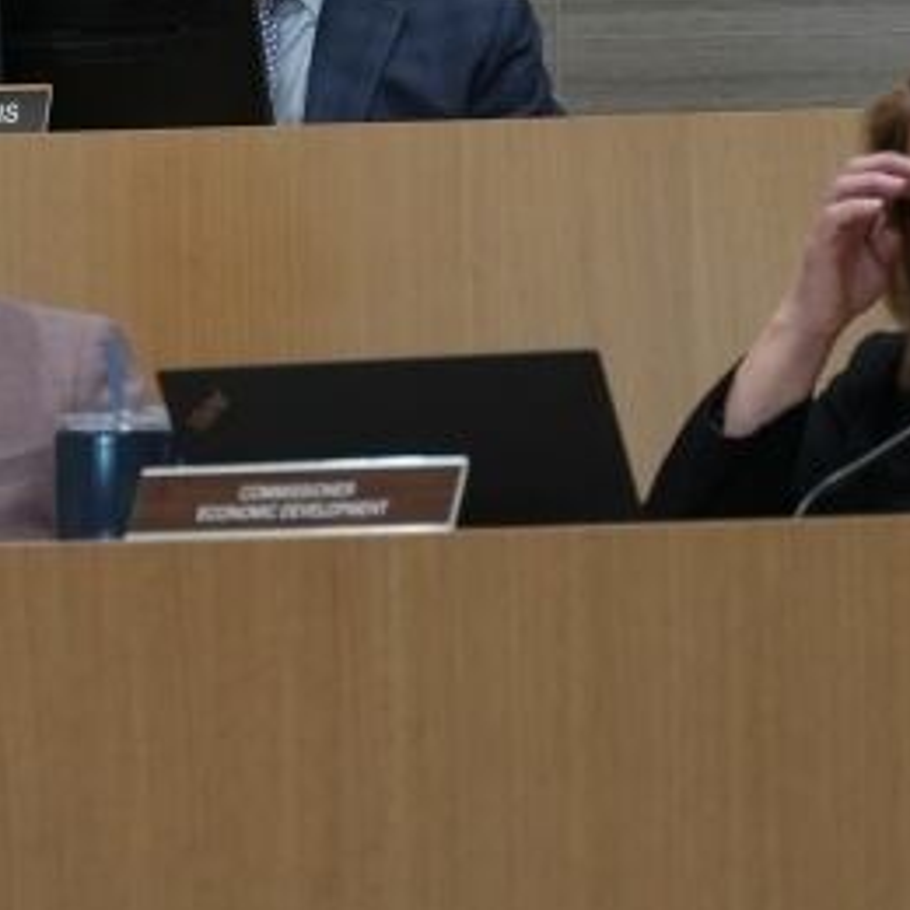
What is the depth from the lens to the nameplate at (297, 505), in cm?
485.9
